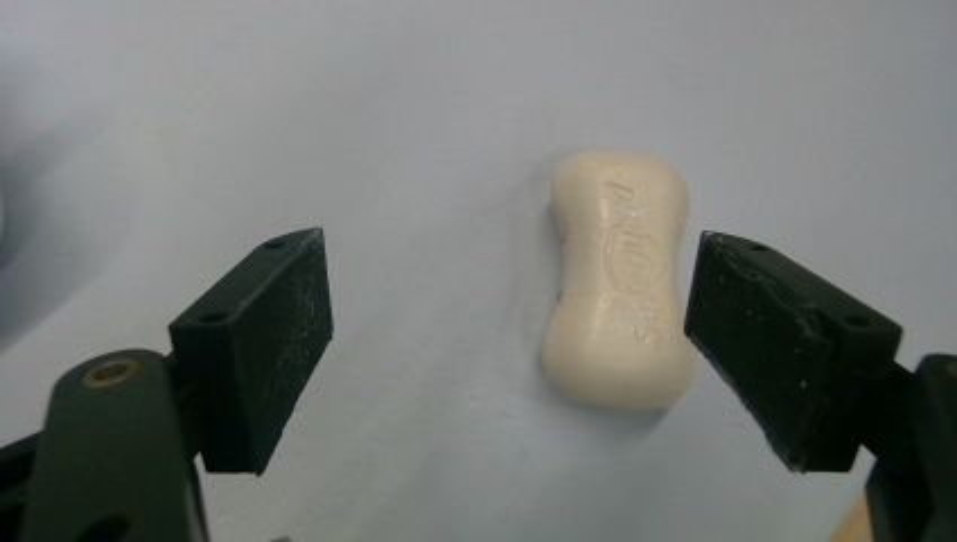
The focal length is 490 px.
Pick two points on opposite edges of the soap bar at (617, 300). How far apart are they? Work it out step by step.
Physical size ≈ 8.9 cm
Edge pixels: (617, 152), (617, 407)
Size in pixels = 407 − 152 = 255 px
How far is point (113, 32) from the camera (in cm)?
21.6
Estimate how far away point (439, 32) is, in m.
0.22
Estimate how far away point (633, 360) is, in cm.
15.4
